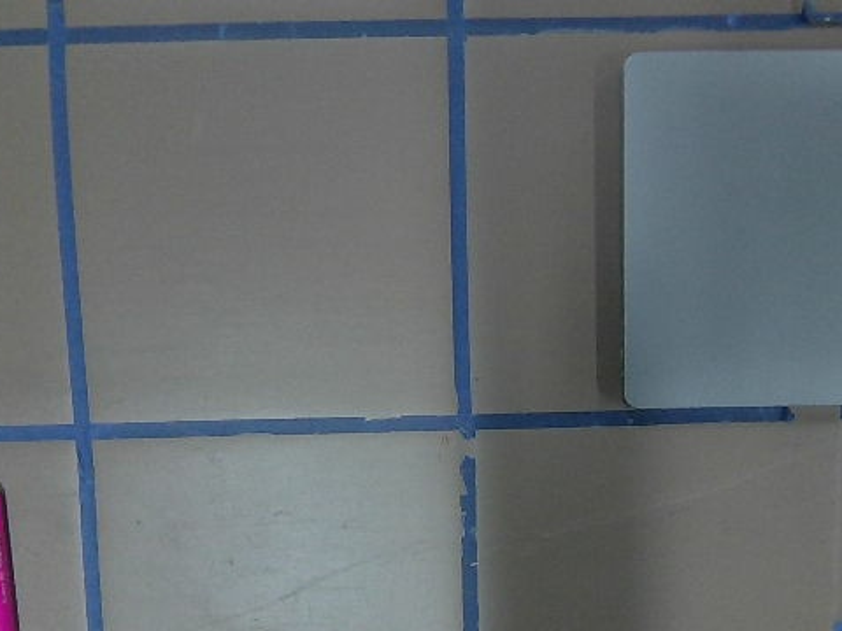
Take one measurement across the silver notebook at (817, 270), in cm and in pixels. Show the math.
Real size ≈ 21.2 cm
Edge pixels: (816, 51), (819, 405)
Apparent size = √((819 - 816)² + (405 - 51)²) = 354 px
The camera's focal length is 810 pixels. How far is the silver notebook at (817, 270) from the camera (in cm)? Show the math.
Distance = focal length · real size / apparent size = 810 · 21.2 / 354 = 48.5 cm
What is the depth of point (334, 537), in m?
0.503
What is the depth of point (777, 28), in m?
0.480
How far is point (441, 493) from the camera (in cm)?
50.2
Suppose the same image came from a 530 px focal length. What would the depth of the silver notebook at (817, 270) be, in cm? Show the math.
Distance = focal length · real size / apparent size = 530 · 21.2 / 354 = 31.7 cm
